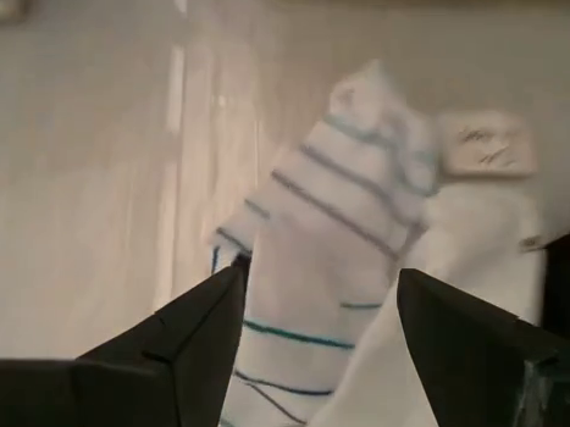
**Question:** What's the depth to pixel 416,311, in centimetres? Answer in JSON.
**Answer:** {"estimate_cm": 9.2}

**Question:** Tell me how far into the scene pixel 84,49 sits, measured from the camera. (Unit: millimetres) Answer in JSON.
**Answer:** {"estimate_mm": 250}

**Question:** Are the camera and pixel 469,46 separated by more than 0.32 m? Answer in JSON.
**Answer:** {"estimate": false}

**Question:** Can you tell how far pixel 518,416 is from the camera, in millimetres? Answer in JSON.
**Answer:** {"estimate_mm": 60}

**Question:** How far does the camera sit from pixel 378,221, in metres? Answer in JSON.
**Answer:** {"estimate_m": 0.203}

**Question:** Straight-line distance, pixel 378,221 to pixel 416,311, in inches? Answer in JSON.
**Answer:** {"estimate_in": 4.5}

